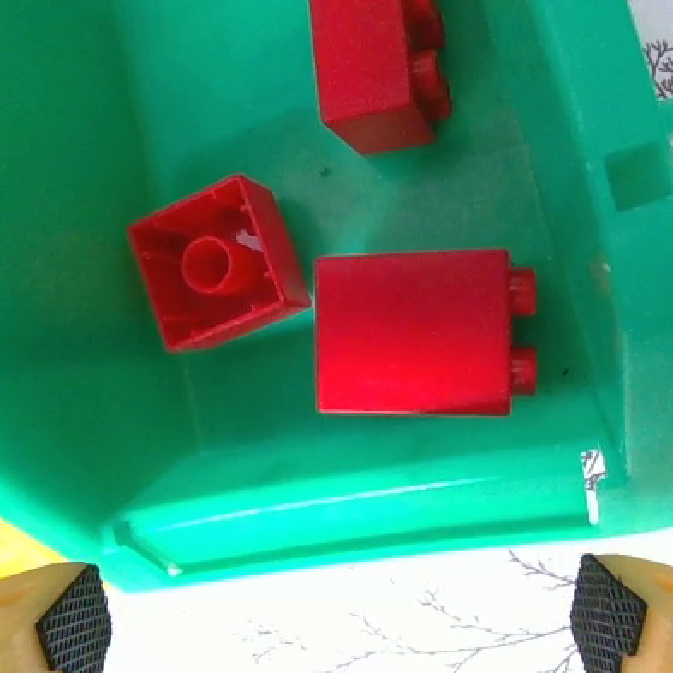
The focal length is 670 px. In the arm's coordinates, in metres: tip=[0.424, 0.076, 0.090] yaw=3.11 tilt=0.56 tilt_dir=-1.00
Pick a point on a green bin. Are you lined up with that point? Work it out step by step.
Green bin: at (636, 268)
Where the gripper would land: (400, 524)
Gap right in the image ≈ 0.039 m
Gap up in the image ≈ 0.043 m
Image right, in the arm's axes = (cos(yaw), sin(yaw)) = (cos(3.11), sin(3.11)) = (-1.000, 0.032)
Image up, in the arm's axes = (-sin(yaw), cos(yaw)) = (-0.032, -1.000)
Move = gap right × image right + gap up × image up = 0.039 × (-1.000, 0.032) + 0.043 × (-0.032, -1.000) = (-0.040, -0.042) m
New position = tip + move = (0.424, 0.076) + (-0.040, -0.042) = (0.384, 0.034) m
Length of the move = √((-0.040)² + (-0.042)²) = 0.058 m
Lined up (within 0.02 m)? 0.058 ≥ 0.02, so no
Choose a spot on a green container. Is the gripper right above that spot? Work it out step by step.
Green container: at (19, 182)
Where the gripper would land: (400, 524)
Gap right in the image ≈ -0.073 m
Gap up in the image ≈ 0.068 m
Image right, in the arm's axes = (cos(yaw), sin(yaw)) = (cos(3.11), sin(3.11)) = (-1.000, 0.032)
Image up, in the arm's axes = (-sin(yaw), cos(yaw)) = (-0.032, -1.000)
Move = gap right × image right + gap up × image up = -0.073 × (-1.000, 0.032) + 0.068 × (-0.032, -1.000) = (0.071, -0.070) m
New position = tip + move = (0.424, 0.076) + (0.071, -0.070) = (0.495, 0.006) m
Length of the move = √(0.071² + (-0.070)²) = 0.100 m
Lined up (within 0.02 m)? 0.100 ≥ 0.02, so no
